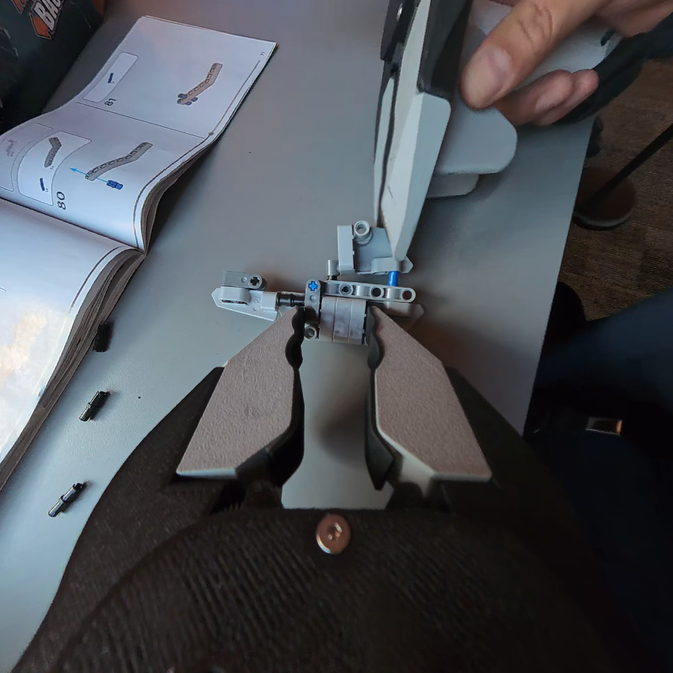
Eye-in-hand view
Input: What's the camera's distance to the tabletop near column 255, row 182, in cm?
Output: Somewhere near 18.5 cm.
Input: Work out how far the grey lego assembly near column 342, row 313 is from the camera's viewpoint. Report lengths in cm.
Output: About 13.9 cm.
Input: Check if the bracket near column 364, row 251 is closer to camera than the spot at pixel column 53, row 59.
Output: yes
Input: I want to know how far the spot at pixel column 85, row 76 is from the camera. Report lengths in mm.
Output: It's roughly 222 mm from the lens.
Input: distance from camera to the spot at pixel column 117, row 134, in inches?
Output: Maybe 7.6 in.
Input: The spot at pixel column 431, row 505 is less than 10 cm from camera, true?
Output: yes
